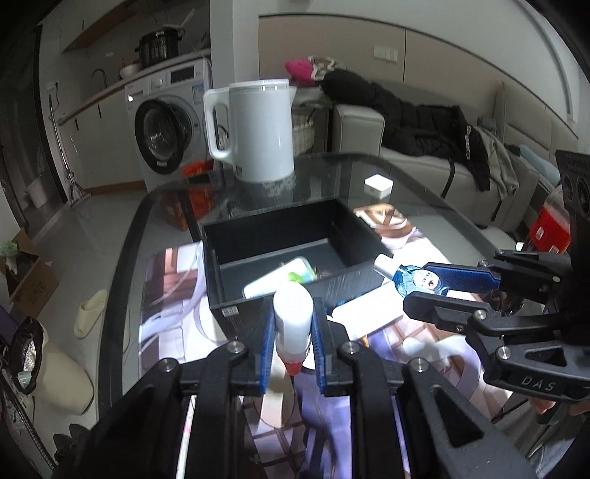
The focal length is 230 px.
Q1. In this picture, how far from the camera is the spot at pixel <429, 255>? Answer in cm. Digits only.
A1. 30.7

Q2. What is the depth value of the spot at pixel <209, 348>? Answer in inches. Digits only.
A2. 8.1

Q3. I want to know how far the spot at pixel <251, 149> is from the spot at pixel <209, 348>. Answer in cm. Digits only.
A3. 38.8

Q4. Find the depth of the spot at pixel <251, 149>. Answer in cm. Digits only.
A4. 44.2

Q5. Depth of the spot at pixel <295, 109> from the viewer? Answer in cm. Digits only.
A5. 112.9

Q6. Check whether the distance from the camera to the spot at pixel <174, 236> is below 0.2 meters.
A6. no

